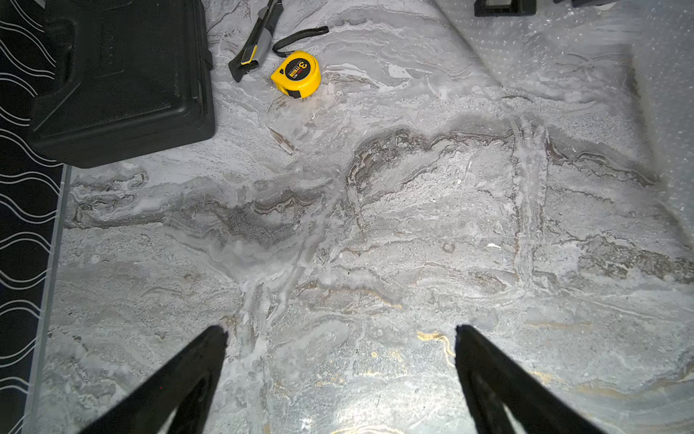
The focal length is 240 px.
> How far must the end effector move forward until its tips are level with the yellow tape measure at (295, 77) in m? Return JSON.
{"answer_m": 0.301}
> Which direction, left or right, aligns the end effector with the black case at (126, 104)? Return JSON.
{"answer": "left"}
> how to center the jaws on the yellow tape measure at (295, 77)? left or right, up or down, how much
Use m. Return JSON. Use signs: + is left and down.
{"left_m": 0.063, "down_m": -0.086}
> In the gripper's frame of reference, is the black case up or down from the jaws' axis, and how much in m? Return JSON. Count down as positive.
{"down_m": -0.060}
